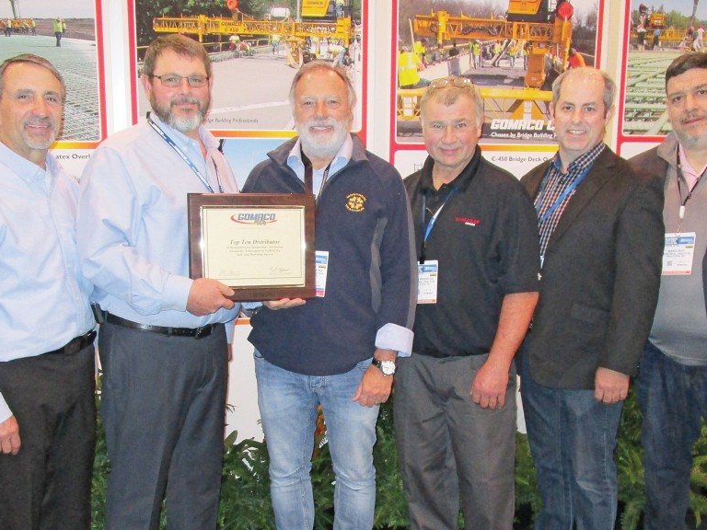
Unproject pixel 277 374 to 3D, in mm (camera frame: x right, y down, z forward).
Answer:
(-297, 432, 2320)

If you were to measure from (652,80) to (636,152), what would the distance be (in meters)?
0.46

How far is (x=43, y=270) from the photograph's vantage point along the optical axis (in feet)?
6.69

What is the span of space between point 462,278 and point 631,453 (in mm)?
1894

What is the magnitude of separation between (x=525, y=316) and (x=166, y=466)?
1.47 meters

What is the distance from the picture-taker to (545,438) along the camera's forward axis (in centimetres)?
247

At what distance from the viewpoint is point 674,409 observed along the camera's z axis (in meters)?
2.43

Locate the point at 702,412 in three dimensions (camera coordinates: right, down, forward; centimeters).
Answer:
(144, 61, 237)

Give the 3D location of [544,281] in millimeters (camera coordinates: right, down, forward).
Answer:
(759, 64, 2313)

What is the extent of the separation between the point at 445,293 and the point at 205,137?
1.13m

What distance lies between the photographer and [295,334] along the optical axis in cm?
224

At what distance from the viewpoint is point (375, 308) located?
2.30 m

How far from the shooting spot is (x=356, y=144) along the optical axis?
7.62ft

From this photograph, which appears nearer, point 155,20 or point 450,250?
point 450,250

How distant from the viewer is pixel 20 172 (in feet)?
6.84

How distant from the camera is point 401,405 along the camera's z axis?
2469 millimetres

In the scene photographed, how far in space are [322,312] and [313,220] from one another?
35 cm

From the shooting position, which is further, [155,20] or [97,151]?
[155,20]

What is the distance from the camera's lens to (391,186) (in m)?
2.28

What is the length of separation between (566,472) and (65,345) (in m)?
2.01

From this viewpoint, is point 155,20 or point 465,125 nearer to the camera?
point 465,125
